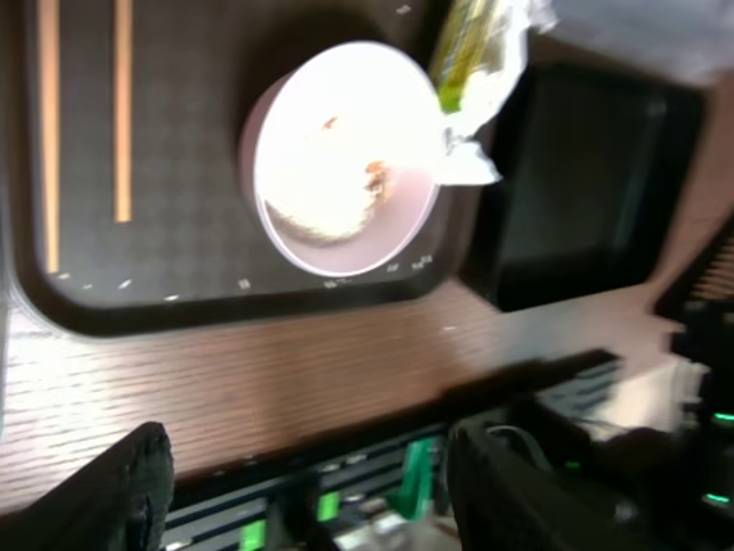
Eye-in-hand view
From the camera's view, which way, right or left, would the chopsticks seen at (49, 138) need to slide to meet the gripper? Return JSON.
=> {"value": "right"}
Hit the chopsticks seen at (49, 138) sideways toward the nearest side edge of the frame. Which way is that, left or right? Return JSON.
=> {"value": "left"}
